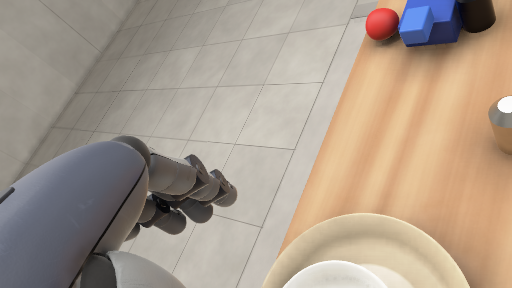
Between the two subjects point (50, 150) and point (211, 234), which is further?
point (50, 150)

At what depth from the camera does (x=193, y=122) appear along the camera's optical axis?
6.843ft

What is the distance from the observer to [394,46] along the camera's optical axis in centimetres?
43.3

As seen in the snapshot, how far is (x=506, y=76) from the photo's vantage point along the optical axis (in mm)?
342

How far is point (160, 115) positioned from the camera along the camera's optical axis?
2314 mm

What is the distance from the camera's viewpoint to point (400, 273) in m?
0.297

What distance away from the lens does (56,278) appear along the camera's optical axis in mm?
80

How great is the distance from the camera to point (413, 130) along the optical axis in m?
0.365

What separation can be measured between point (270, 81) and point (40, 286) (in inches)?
73.31

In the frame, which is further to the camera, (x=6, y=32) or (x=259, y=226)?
(x=6, y=32)

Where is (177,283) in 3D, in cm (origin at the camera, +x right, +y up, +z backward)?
(-2.0, -3.6, -10.4)

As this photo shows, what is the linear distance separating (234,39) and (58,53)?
1.664 m

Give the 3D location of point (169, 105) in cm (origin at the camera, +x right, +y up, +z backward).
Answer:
(-49.3, 21.9, -231.8)

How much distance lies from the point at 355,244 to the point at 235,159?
1434 mm

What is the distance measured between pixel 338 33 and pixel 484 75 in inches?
60.47

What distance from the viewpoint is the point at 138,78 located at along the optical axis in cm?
274.9

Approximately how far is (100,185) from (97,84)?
325.3 cm

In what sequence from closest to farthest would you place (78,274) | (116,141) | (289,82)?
(78,274), (116,141), (289,82)

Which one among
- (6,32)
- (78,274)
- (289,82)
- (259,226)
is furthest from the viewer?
(6,32)

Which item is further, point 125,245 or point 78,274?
point 125,245

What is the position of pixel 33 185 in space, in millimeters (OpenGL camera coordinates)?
(-55, -10, -101)

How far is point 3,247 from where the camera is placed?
0.079 metres

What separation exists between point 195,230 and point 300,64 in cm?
86.5
